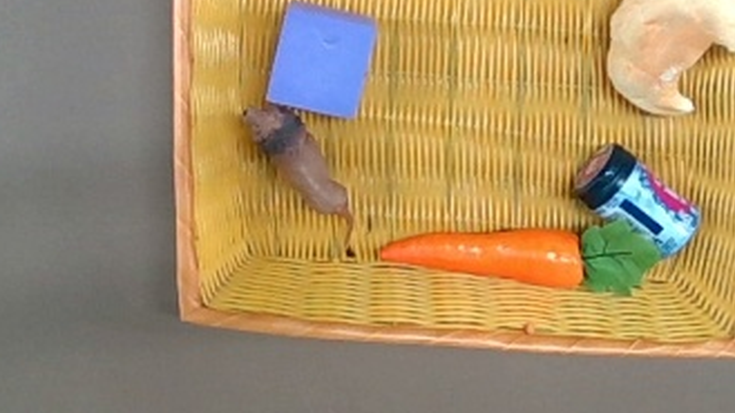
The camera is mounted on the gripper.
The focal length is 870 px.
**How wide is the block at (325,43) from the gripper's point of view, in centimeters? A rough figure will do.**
6 cm

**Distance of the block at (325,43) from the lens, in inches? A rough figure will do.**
22 in

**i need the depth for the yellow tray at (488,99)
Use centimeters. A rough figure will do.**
62 cm

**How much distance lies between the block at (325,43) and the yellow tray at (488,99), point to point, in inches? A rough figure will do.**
5 in

